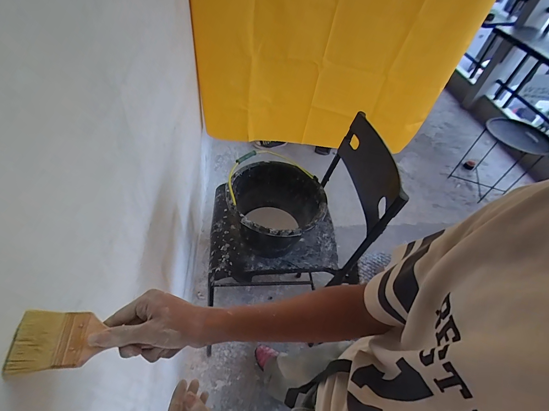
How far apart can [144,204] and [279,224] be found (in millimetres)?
429

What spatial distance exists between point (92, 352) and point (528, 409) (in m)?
0.391

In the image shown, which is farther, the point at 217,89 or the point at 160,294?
the point at 217,89

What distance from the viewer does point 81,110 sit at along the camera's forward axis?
1.396 ft

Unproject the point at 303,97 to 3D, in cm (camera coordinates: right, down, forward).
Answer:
(16.3, -60.0, 156.7)

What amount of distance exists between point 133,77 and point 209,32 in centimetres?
77.9

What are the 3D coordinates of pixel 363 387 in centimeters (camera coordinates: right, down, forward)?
(10.8, 22.2, 34.2)

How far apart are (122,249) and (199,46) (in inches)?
43.40

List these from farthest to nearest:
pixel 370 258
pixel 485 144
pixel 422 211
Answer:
pixel 485 144
pixel 422 211
pixel 370 258

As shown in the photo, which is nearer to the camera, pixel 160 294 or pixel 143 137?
pixel 160 294

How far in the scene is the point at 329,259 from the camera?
88.4cm

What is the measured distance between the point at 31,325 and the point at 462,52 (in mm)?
1994

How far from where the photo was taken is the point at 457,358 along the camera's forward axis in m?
0.206

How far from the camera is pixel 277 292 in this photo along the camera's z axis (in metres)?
1.474

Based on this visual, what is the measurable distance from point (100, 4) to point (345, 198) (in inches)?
60.82

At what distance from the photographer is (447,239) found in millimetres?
285

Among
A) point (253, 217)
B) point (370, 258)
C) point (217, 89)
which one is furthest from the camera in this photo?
point (217, 89)

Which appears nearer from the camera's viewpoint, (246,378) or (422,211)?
(246,378)

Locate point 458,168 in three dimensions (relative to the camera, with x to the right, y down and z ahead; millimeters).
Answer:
(1439, -287, 2194)

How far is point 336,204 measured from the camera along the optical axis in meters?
1.809

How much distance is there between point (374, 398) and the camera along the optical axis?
12.62 inches

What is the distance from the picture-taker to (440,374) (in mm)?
221

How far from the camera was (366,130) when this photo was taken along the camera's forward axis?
0.873 metres
